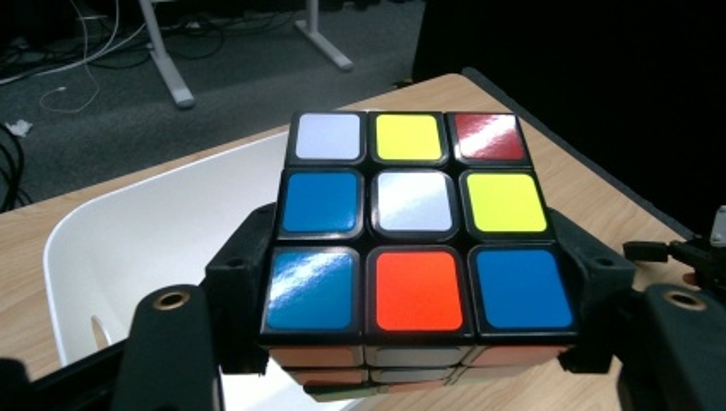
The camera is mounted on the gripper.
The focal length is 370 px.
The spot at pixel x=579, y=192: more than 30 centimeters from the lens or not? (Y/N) Y
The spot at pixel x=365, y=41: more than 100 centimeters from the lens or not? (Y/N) Y
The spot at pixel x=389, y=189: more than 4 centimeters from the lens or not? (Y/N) Y
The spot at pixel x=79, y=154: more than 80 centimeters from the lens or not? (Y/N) Y
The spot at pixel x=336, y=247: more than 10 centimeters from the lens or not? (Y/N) N
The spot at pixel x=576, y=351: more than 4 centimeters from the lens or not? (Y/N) Y
